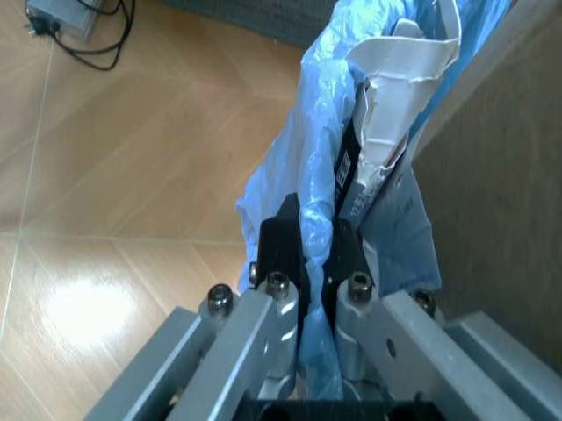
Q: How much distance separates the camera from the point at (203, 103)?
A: around 95.9 centimetres
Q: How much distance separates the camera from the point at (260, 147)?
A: around 98.9 centimetres
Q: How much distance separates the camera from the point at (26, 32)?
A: around 82.3 centimetres
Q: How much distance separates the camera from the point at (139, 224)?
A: around 81.4 centimetres
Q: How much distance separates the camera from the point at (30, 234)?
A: around 72.3 centimetres
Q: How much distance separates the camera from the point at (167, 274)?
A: around 81.1 centimetres
